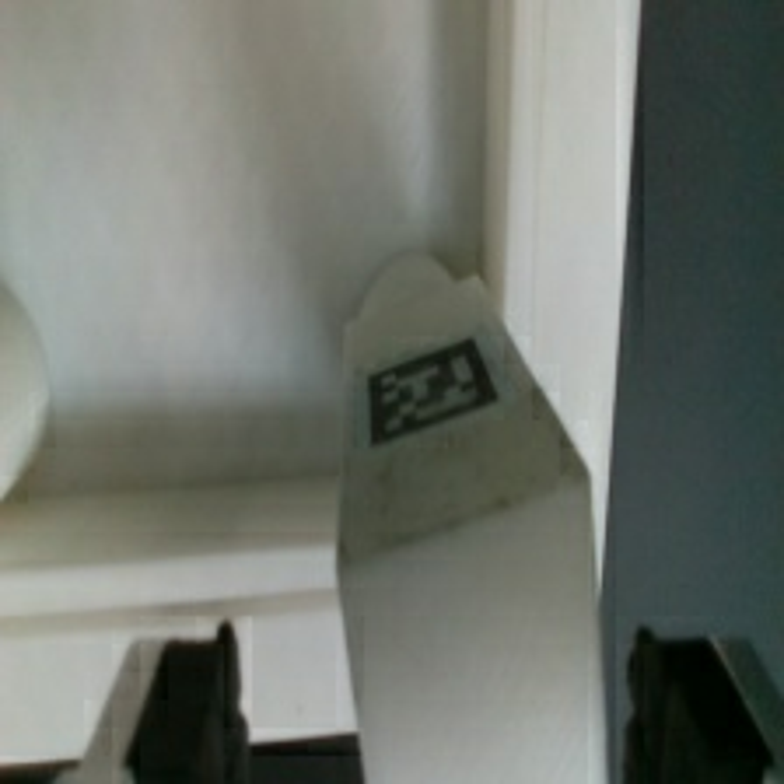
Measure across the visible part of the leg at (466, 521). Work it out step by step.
True span ≈ 3.1 cm
Edge pixels: (342, 529), (590, 514)
Span in the image = sqrt((590 - 342)^2 + (529 - 514)^2) = 248 px
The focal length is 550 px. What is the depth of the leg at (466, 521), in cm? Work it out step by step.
Depth = focal length * true span / span in the image = 550 * 3.1 / 248 = 6.9 cm
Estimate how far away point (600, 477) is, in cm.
13.5
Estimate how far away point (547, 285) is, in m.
0.13
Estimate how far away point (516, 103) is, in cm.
12.0
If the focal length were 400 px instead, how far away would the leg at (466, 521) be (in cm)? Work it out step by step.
Depth = focal length * true span / span in the image = 400 * 3.1 / 248 = 5.0 cm
